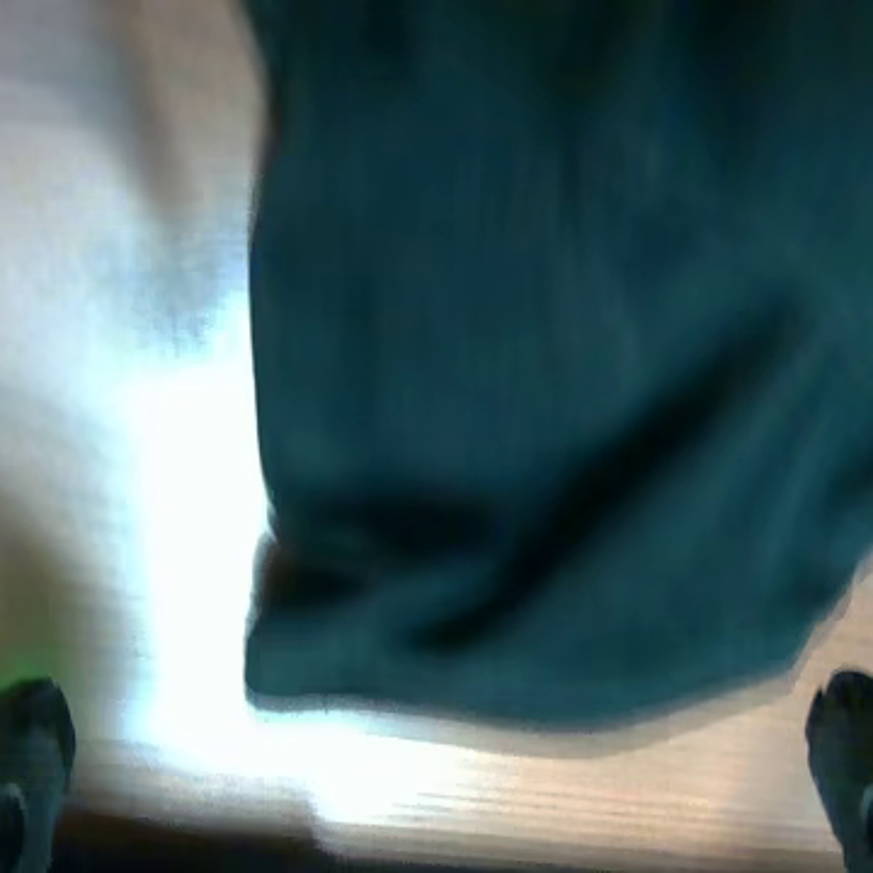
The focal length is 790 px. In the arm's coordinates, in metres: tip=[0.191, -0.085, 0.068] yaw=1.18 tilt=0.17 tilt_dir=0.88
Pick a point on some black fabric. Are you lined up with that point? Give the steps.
Black fabric: pixel (709, 258)
Going straight down, the gripper lands at: (376, 412)
Gap right in the picture ~ 0.069 m
Gap up in the picture ~ 0.030 m
Picture right, in the arm's axes = (cos(yaw), sin(yaw)) = (cos(1.18), sin(1.18)) = (0.381, 0.925)
Picture up, in the arm's axes = (-sin(yaw), cos(yaw)) = (-0.925, 0.381)
Move = gap right * picture right + gap up * picture up = 0.069 * (0.381, 0.925) + 0.030 * (-0.925, 0.381) = (-0.001, 0.075) m
New position = tip + move = (0.191, -0.085) + (-0.001, 0.075) = (0.190, -0.010) m
Distance to move = sqrt((-0.001)**2 + 0.075**2) = 0.075 m
Lined up (within 0.02 m)? 0.075 >= 0.02, so no
